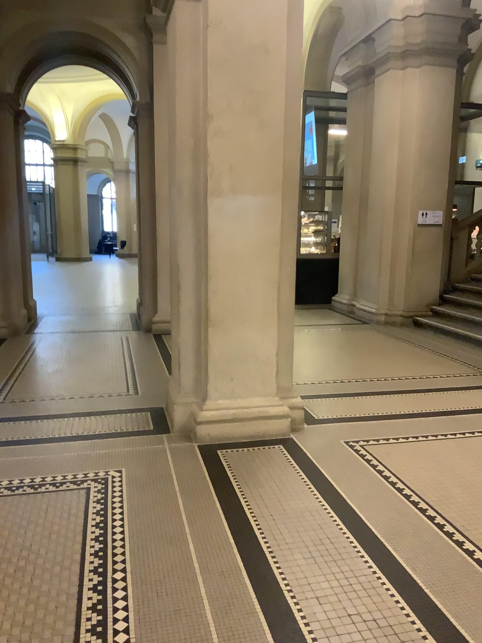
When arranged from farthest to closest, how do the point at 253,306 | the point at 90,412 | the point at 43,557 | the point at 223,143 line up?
the point at 90,412 → the point at 253,306 → the point at 223,143 → the point at 43,557

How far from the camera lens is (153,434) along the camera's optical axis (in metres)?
3.95

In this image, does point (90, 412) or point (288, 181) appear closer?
point (288, 181)

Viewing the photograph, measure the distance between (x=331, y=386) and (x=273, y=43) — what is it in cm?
288

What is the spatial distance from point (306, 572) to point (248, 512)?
566 mm

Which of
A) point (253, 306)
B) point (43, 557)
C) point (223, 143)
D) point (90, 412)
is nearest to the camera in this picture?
point (43, 557)

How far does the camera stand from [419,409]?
14.7 ft

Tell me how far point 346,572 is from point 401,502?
0.75 m

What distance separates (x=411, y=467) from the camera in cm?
343

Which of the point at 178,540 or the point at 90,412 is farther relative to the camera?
the point at 90,412

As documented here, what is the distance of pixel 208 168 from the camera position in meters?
3.60

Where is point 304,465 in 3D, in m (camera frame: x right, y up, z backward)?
(0.41, -0.98, -3.48)

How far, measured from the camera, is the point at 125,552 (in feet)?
8.19

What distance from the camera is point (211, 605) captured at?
2158 mm

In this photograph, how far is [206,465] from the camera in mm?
3463

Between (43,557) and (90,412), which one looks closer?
(43,557)

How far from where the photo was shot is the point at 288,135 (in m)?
3.85

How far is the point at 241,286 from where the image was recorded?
12.4 feet

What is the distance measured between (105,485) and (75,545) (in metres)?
0.60

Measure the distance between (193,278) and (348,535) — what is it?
1950 millimetres

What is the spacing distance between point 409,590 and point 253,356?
6.43 ft

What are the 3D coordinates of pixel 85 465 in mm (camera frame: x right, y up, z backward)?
(-988, -959, -3418)

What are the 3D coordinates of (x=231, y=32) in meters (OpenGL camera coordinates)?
(-0.06, 1.84, -3.50)
